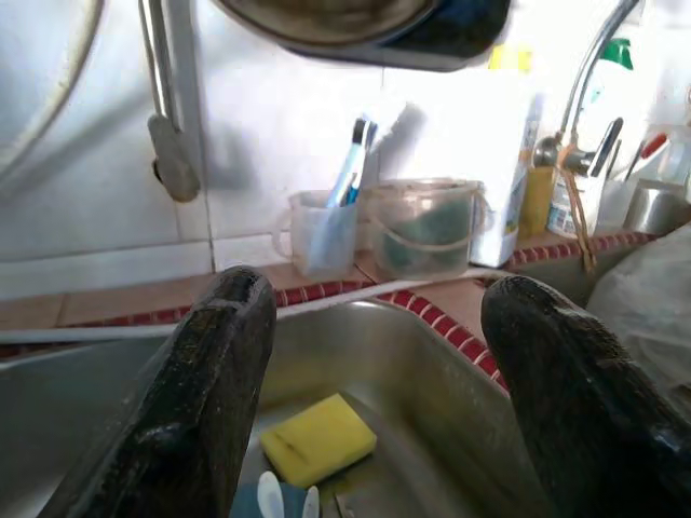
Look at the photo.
**Question:** Using depth, how far is pixel x=612, y=204 from pixel x=479, y=367? Answer in cm.
**Answer:** 40.3 cm

**Question:** Which lies at the greater depth: pixel x=299, y=308 or pixel x=649, y=212?
**Answer:** Pixel x=649, y=212

**Question:** From this vantage point, how far off is pixel x=335, y=76? Answer in cm.
**Answer:** 42.7 cm

**Question:** Depth estimate for pixel x=275, y=108, please. Answer in cm.
**Answer:** 41.4 cm

**Question:** Camera distance of pixel x=443, y=53? Answer in cm.
**Answer:** 43.3 cm

**Question:** nearer the camera? pixel x=479, y=367 or pixel x=612, y=204
**Answer:** Pixel x=479, y=367

**Question:** In the actual world, pixel x=299, y=308 is how far from pixel x=335, y=76? Answer in cm.
**Answer:** 22.9 cm

